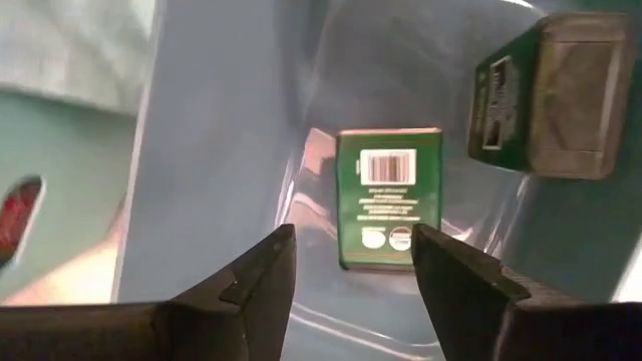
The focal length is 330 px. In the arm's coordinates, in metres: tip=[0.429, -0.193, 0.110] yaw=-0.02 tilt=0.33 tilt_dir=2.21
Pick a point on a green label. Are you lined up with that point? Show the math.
Green label: at (388, 164)
Spot straight below the gripper: (371, 200)
Error right in the picture ≈ 0.009 m
Error up in the picture ≈ 0.020 m
Picture right, in the arm's axes = (cos(yaw), sin(yaw)) = (cos(-0.02), sin(-0.02)) = (1.000, -0.020)
Picture up, in the arm's axes = (-sin(yaw), cos(yaw)) = (0.020, 1.000)
Move = error right × picture right + error up × picture up = 0.009 × (1.000, -0.020) + 0.020 × (0.020, 1.000) = (0.009, 0.020) m
Target = tip + move = (0.429, -0.193) + (0.009, 0.020) = (0.438, -0.173) m
Length of the move = √(0.009² + 0.020²) = 0.022 m
Lined up (within 0.02 m)? 0.022 ≥ 0.02, so no
